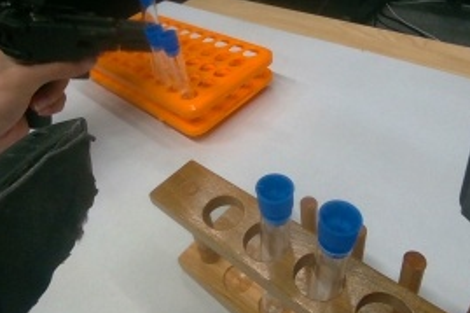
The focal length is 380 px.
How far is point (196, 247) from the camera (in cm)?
26.8
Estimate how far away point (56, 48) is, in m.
0.310
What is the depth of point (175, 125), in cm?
38.1
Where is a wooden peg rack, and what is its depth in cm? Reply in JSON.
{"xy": [200, 200], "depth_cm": 21.3}
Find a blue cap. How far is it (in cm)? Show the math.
Location: (275, 186)
Endpoints: (274, 173), (274, 222)
Size in pixels = 222 − 173 = 49 px
Real size ≈ 2.1 cm
Distance from the camera = focal length × real size / size in pixels = 380 × 2.1 / 49 = 16.3 cm
